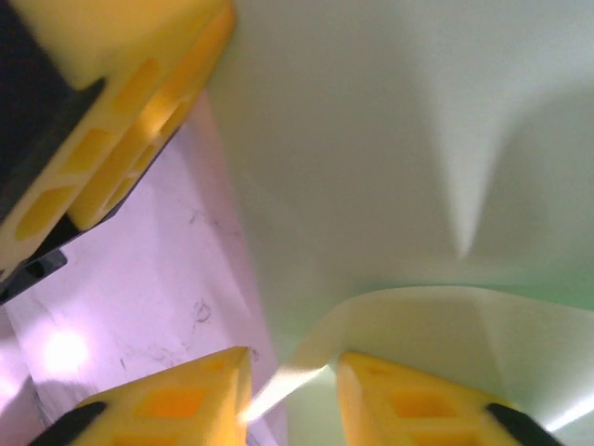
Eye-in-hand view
pixel <431, 121> depth value:
6 centimetres.
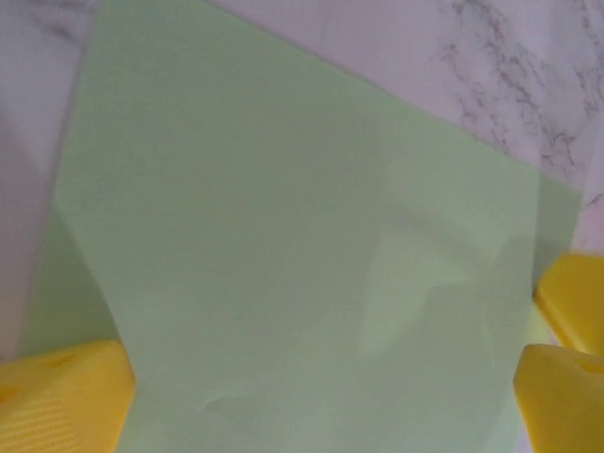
pixel <376, 103> depth value:
12 centimetres.
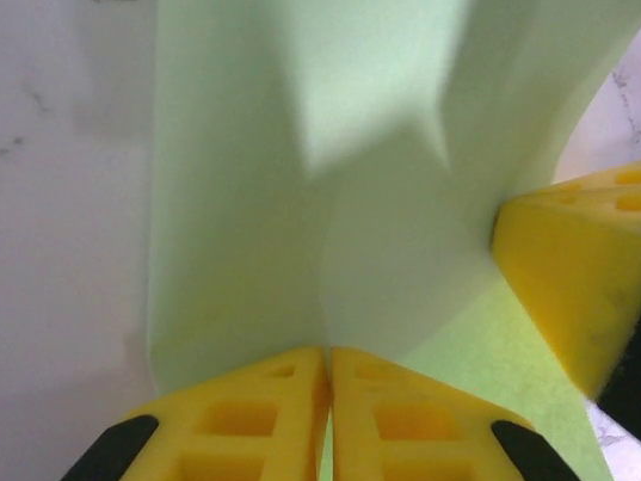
pixel <296, 208> depth value:
8 centimetres.
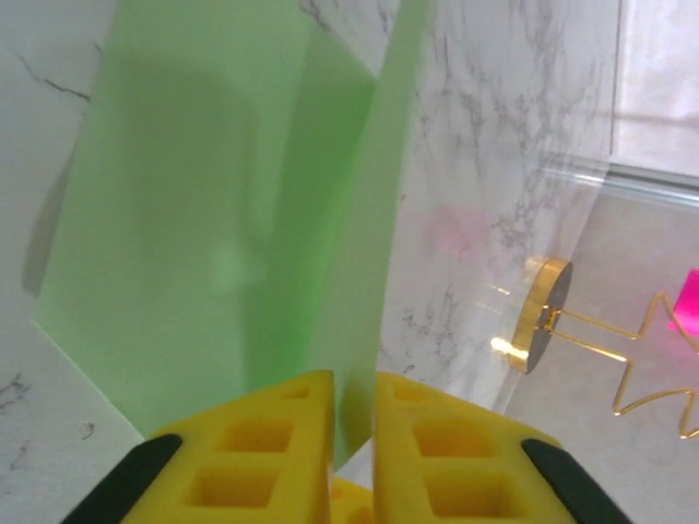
pixel <642, 299> depth value:
62 centimetres.
